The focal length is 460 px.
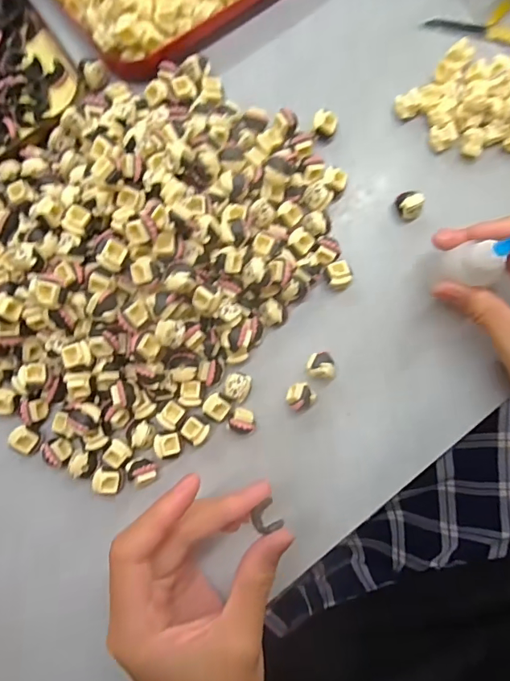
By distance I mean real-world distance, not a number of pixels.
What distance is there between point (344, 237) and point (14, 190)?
0.662 feet

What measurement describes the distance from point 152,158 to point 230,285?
83mm

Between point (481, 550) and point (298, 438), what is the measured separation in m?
0.24

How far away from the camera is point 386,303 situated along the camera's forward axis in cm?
28.8

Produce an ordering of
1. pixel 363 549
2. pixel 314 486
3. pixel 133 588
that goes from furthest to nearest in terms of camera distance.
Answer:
pixel 363 549
pixel 314 486
pixel 133 588

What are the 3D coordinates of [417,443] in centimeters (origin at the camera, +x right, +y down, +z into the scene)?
(9.9, 6.2, 28.1)

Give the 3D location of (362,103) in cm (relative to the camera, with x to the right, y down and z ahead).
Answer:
(7.0, -15.5, 30.3)

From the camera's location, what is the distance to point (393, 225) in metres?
0.30

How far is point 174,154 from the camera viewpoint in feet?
0.80

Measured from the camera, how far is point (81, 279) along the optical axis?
0.25 meters

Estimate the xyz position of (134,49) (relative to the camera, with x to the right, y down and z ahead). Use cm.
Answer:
(-7.3, -17.6, 28.0)

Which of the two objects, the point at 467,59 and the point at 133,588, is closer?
the point at 133,588

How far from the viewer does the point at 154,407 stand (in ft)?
0.87

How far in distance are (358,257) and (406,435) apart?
11.4 centimetres

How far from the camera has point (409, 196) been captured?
0.28 meters

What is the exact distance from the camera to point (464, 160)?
0.980 feet

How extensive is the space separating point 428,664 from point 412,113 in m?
0.37

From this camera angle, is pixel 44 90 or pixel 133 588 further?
pixel 44 90

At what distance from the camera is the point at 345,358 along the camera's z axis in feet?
0.93

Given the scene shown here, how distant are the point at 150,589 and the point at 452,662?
9.49 inches

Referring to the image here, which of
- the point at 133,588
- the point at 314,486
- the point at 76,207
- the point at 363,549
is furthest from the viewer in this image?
the point at 363,549

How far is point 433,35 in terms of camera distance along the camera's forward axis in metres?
0.31

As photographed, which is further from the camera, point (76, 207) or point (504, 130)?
point (504, 130)
